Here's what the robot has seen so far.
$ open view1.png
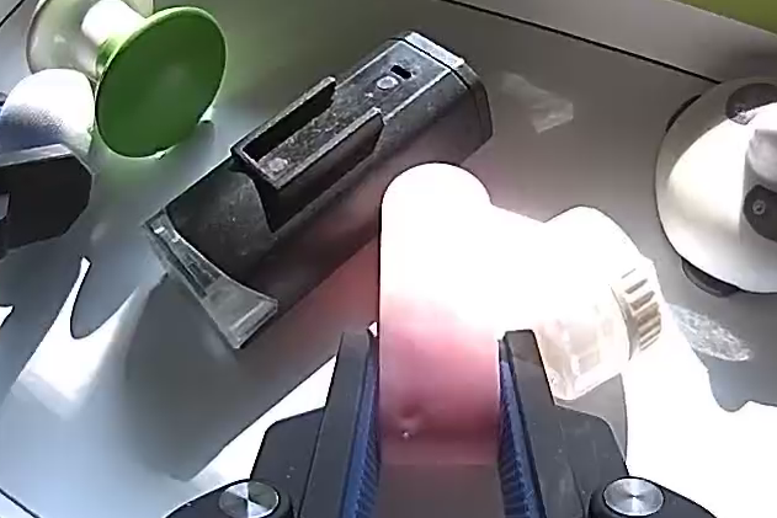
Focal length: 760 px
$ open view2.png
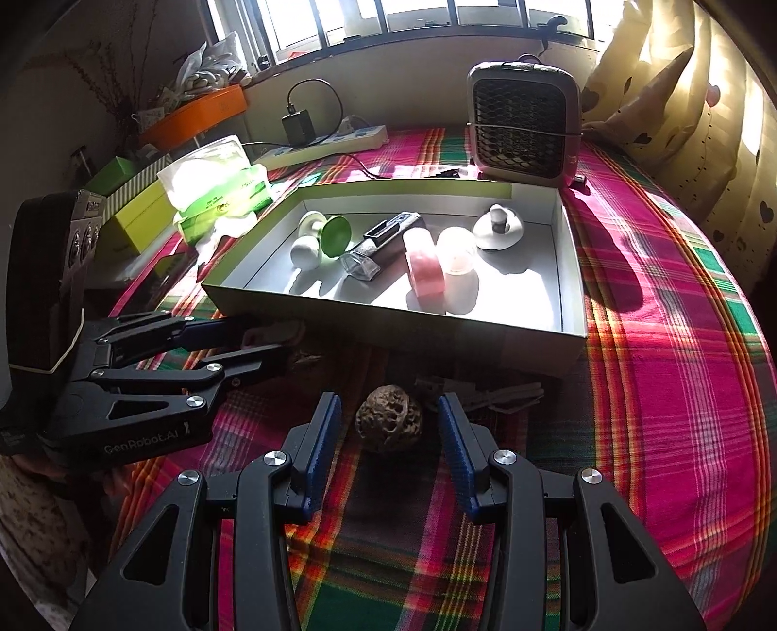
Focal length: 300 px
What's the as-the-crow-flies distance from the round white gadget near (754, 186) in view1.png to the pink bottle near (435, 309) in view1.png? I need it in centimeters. 6.2 cm
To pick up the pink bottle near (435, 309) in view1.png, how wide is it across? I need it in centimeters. 1.7 cm
